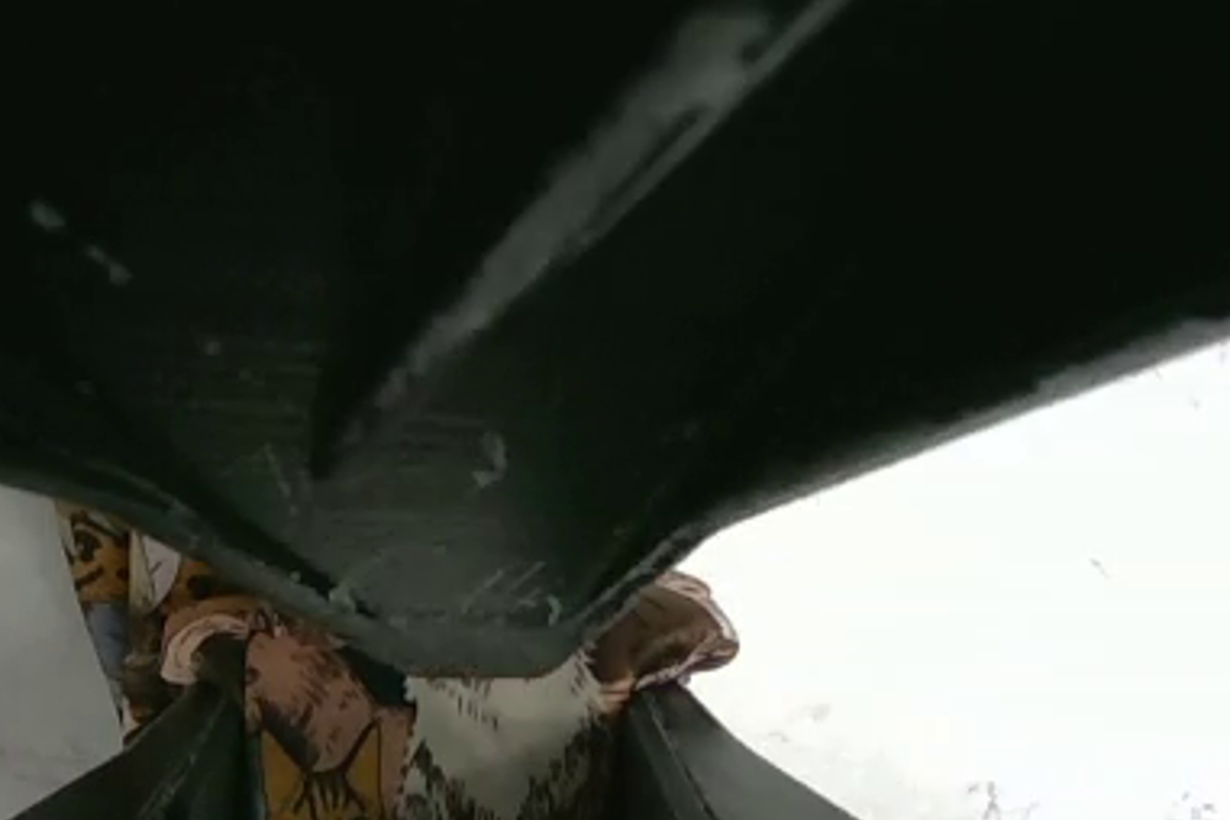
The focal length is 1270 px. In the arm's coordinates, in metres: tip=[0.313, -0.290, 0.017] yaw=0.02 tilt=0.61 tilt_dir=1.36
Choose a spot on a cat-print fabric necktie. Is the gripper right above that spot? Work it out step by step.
Cat-print fabric necktie: at (427, 802)
Going straight down, the gripper lands at: (437, 674)
Error right in the picture ≈ -0.006 m
Error up in the picture ≈ 0.001 m
Picture right, in the arm's axes = (cos(yaw), sin(yaw)) = (cos(0.02), sin(0.02)) = (1.000, 0.020)
Picture up, in the arm's axes = (-sin(yaw), cos(yaw)) = (-0.020, 1.000)
Move = error right × picture right + error up × picture up = -0.006 × (1.000, 0.020) + 0.001 × (-0.020, 1.000) = (-0.006, 0.001) m
New position = tip + move = (0.313, -0.290) + (-0.006, 0.001) = (0.307, -0.289) m
Distance to move = √((-0.006)² + 0.001²) = 0.006 m
Lined up (within 0.02 m)? 0.006 < 0.02, so yes
